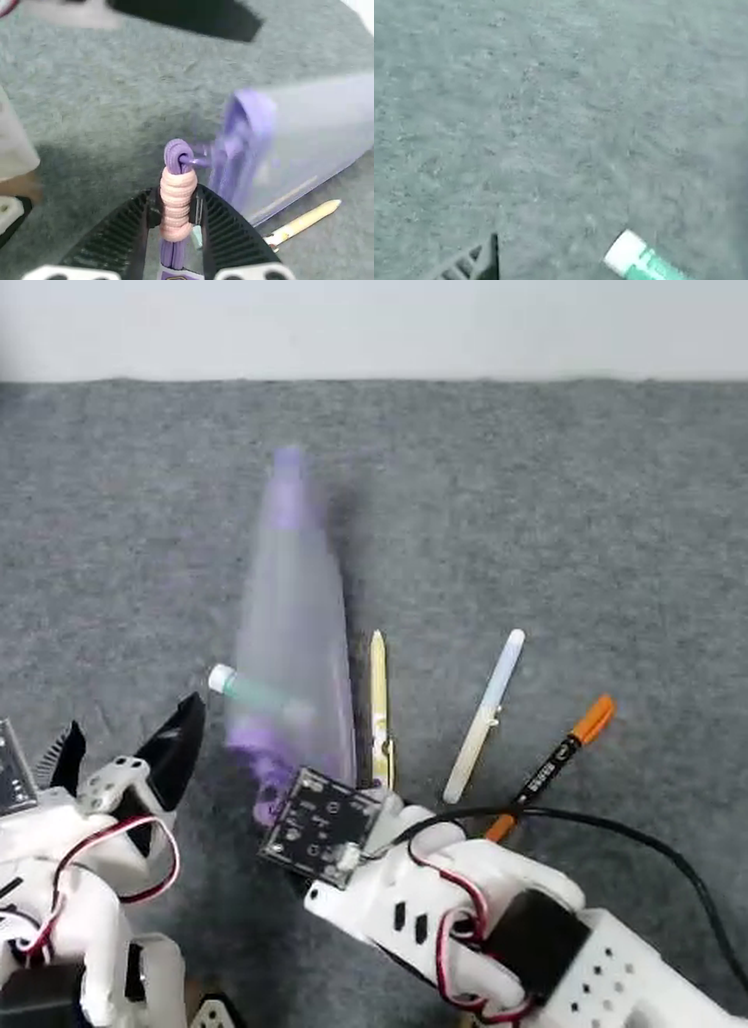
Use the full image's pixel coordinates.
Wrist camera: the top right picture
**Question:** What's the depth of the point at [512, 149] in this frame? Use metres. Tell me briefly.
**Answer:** Depth: 0.319 m.

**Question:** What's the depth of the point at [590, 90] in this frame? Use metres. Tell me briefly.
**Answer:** Depth: 0.363 m.

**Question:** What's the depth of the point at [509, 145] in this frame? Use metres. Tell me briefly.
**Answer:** Depth: 0.321 m.

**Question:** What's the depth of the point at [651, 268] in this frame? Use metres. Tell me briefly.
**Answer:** Depth: 0.264 m.

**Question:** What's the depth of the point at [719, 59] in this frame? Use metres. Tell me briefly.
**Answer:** Depth: 0.408 m.

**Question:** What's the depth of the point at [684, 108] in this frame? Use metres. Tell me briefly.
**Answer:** Depth: 0.368 m.

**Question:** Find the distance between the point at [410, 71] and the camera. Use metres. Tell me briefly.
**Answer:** Around 0.344 m.

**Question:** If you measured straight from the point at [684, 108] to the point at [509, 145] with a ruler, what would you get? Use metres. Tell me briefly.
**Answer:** Roughly 0.122 m in a straight line.

